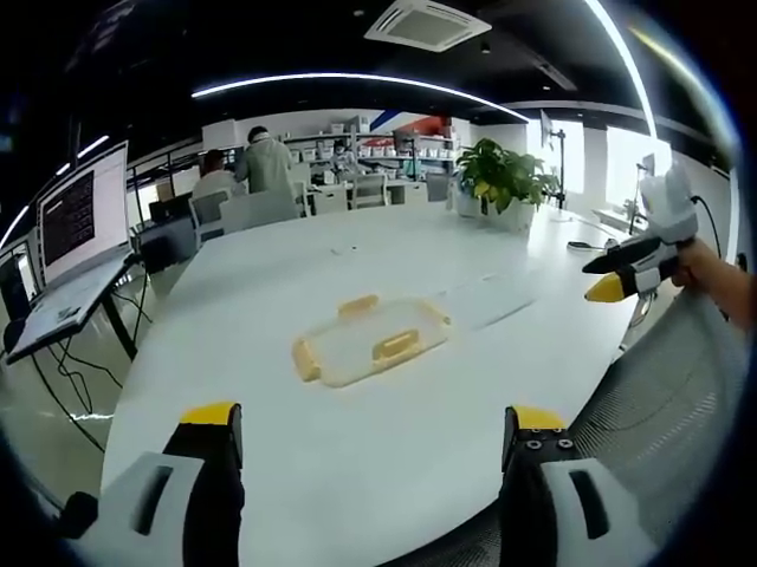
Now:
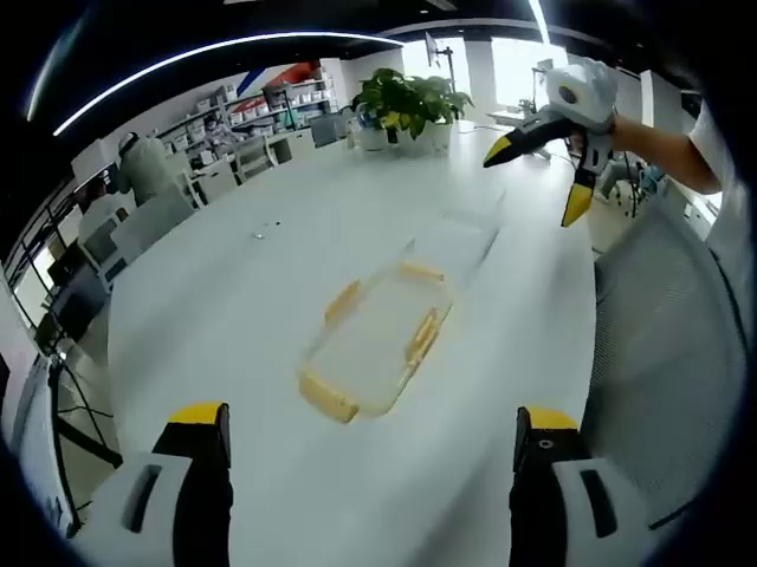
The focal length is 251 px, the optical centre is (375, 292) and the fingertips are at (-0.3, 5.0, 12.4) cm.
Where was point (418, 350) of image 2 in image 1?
[388, 356]
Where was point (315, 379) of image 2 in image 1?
[306, 348]
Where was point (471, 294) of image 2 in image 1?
[465, 341]
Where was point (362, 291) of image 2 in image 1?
[379, 307]
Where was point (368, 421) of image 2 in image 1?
[322, 387]
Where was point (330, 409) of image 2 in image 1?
[302, 369]
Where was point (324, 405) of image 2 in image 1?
[300, 365]
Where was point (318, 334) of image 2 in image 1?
[329, 323]
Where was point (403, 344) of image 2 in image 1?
[373, 344]
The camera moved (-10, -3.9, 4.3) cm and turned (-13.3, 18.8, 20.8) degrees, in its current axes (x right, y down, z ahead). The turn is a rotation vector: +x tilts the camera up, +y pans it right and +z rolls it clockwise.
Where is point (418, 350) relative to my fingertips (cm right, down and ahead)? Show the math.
Same point in image 1: (388, 356)
Lens distortion: small
Without the rotation = (388, 356) rotated by (13.3, -18.8, -20.8) degrees = (318, 304)
Disparity in x = 318 − 418 = -100 px
Pixels from centre = 318 − 375 = -57 px
Depth = (focal length × move right − pixels from centre × move ahead) ÷ disparity = (251 × (-10) − (-57) × 4.3) ÷ (-100) = (-2510 − (-245.1)) ÷ (-100) = -2264.9 ÷ (-100) = 22.6 cm
Right of the camera ≈ 3.9 cm
Down from the camera ≈ 5.4 cm
From the fingertips = (right, down, depth) − fingertips = (3.9, 5.4, 22.6) − (-0.3, 5.0, 12.4) = (4.2, 0.4, 10.2) cm
Would the fingertips close on that exact spot? no
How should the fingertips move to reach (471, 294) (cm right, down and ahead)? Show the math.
Same point in image 1: (465, 341)
Lens distortion: small
Without the rotation = (465, 341) rotated by (13.3, -18.8, -20.8) degrees = (380, 263)
Disparity in x = 380 − 471 = -91 px
Pixels from centre = 380 − 375 = 5 px
Depth = (focal length × move right − pixels from centre × move ahead) ÷ disparity = (251 × (-10) − 5 × 4.3) ÷ (-91) = (-2510 − 21.5) ÷ (-91) = -2531.5 ÷ (-91) = 27.8 cm
Right of the camera ≈ 11.2 cm
Down from the camera ≈ 0.3 cm
From the fingertips = (right, down, depth) − fingertips = (11.2, 0.3, 27.8) − (-0.3, 5.0, 12.4) = (11.5, -4.7, 15.4) cm
Would the fingertips close on that exact spot? no
